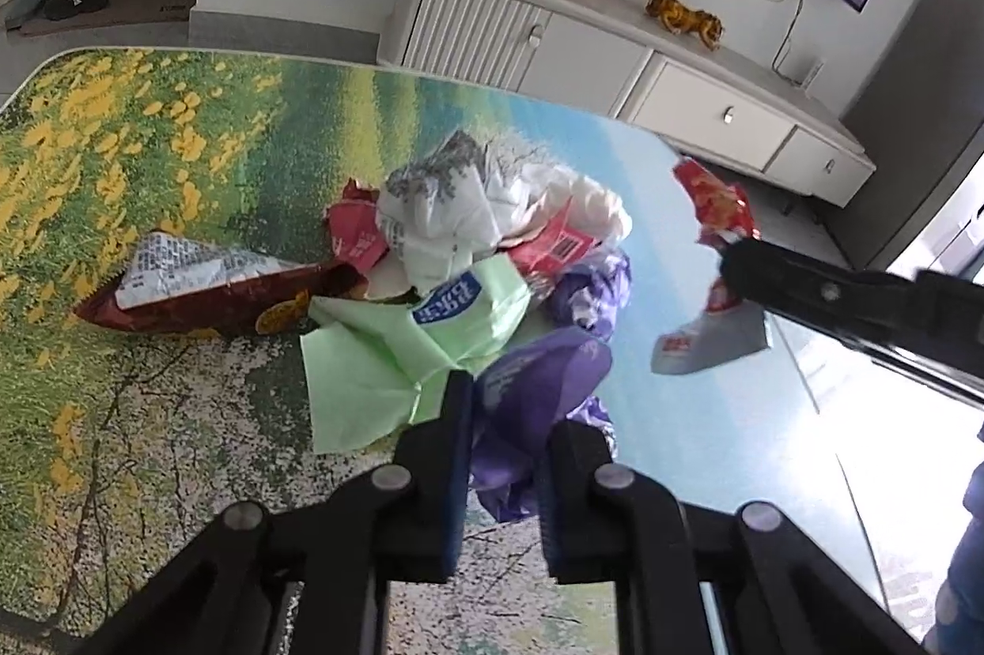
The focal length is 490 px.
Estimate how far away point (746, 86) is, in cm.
121.5
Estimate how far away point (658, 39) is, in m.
1.083
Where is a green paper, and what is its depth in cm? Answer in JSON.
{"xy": [375, 360], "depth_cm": 16.8}
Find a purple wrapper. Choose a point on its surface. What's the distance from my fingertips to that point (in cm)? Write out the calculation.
Where the fingertips would meet: pixel (502, 382), depth ≈ 13.1 cm
Purple wrapper: pixel (590, 292), depth ≈ 22.7 cm
Forward = object depth - fingertip depth = 22.7 - 13.1 = 9.6 cm
Right of the fingertips ≈ 4.1 cm
Down from the fingertips ≈ -1.7 cm
Straight-line distance = √(forward² + right² + down²) = √(9.6² + 4.1² + (-1.7)²) = 10.6 cm
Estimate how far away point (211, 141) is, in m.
0.248
